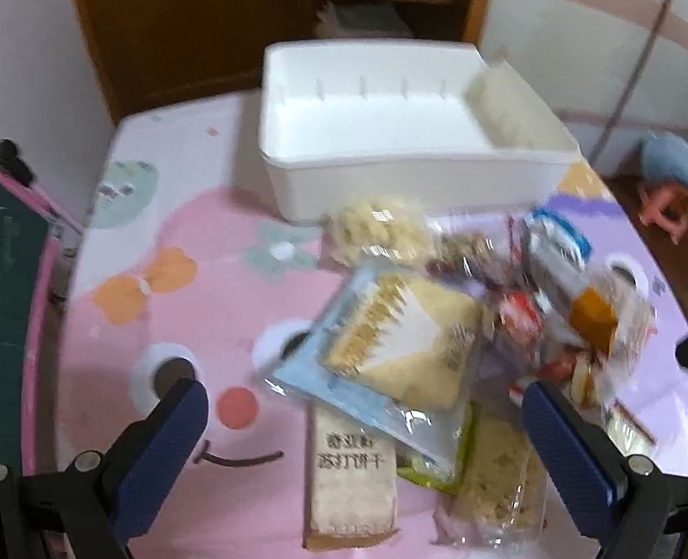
| camera depth of the spot at (260, 25) | 48 in |
| lens-to-empty white bin @ (399, 135) distance | 17 in |
| closer: the soda cracker pack @ (351, 473) or the spot at (626, 174) | the soda cracker pack @ (351, 473) |
| nearer the camera, the spot at (126, 292) or the blue cake packet @ (399, 344) | the blue cake packet @ (399, 344) |
| the spot at (201, 440) camera distance | 10 in |
| dist the blue cake packet @ (399, 344) to the empty white bin @ (399, 135) | 12 in |
| the spot at (388, 163) distance from lens | 12 in |
| the spot at (427, 64) distance to camera | 18 in |
